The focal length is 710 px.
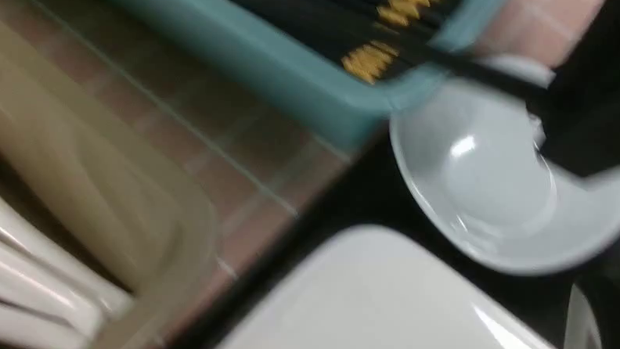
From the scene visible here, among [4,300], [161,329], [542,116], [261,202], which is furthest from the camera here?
[261,202]

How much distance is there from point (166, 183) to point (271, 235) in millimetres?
99

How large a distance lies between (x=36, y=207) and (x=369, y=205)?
0.168 m

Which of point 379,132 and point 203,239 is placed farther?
point 379,132

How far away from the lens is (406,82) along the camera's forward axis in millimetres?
332

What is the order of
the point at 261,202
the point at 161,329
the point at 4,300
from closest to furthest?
the point at 161,329 < the point at 4,300 < the point at 261,202

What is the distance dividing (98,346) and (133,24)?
0.797 feet

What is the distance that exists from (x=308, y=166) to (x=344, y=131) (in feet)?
0.130

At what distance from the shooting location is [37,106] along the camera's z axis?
31.7 cm

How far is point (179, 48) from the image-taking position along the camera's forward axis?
1.430 feet

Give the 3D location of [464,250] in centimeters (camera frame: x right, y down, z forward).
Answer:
(7.8, 3.8, 35.5)

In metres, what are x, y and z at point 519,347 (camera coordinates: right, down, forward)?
(0.103, 0.085, 0.344)

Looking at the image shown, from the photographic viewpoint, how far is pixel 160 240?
0.994 ft

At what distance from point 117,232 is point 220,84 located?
5.14 inches

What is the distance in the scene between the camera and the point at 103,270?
35.1 centimetres

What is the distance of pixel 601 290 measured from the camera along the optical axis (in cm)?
9.4

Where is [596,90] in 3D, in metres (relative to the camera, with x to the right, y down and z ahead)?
(0.074, -0.022, 0.178)

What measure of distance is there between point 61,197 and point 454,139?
21.4 centimetres

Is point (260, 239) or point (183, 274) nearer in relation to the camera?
point (183, 274)

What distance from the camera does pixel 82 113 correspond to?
30.4 centimetres

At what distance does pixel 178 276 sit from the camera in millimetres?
272

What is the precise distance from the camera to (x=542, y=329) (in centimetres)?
35.6

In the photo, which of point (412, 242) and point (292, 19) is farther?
point (292, 19)
